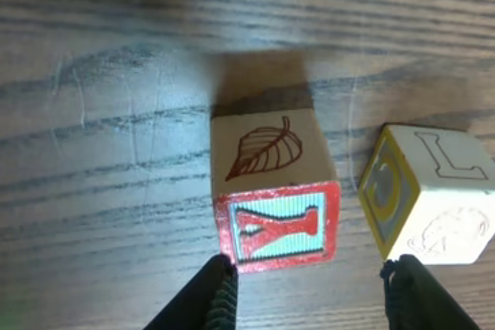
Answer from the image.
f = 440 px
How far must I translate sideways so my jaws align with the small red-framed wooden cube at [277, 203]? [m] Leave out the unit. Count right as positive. -0.006
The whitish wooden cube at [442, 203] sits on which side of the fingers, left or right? right
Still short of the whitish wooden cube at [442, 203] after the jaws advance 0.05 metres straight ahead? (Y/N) N
